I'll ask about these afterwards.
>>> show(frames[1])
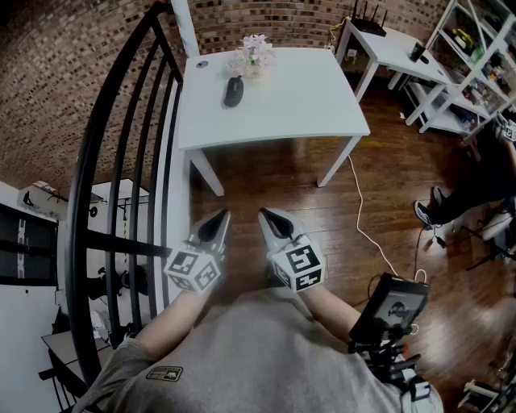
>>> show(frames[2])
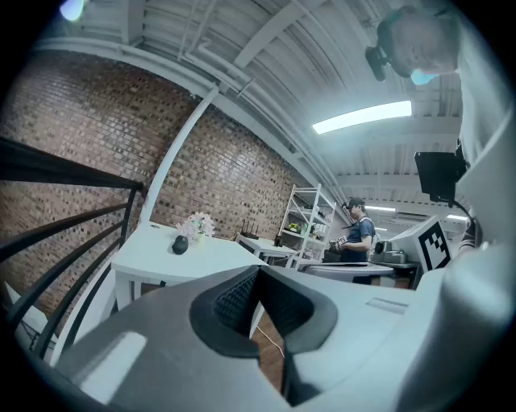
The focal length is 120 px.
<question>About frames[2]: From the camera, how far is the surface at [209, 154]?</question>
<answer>1.45 m</answer>
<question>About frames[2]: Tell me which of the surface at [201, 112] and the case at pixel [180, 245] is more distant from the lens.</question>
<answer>the surface at [201, 112]</answer>
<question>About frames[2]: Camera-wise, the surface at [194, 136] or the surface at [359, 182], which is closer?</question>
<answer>the surface at [194, 136]</answer>
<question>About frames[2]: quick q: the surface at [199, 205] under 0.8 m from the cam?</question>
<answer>no</answer>
